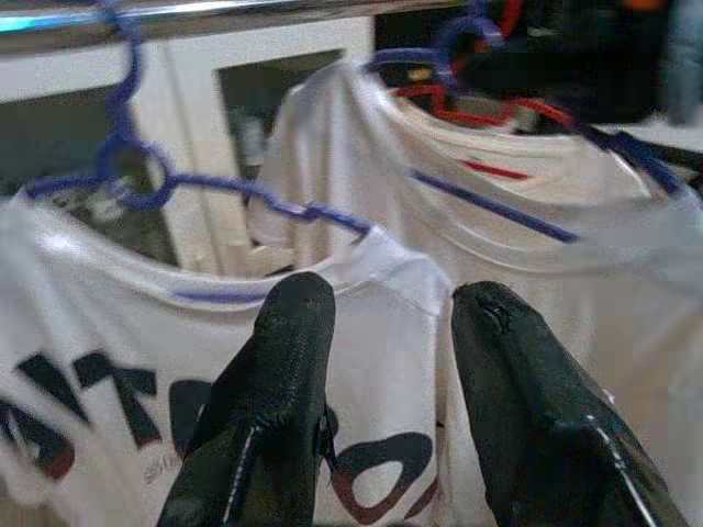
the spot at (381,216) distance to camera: 0.423 m
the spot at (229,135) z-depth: 0.620 m
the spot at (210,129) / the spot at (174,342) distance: 0.414 m
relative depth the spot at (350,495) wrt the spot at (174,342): 0.060 m
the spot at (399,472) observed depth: 0.310 m
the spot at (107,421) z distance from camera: 0.297 m
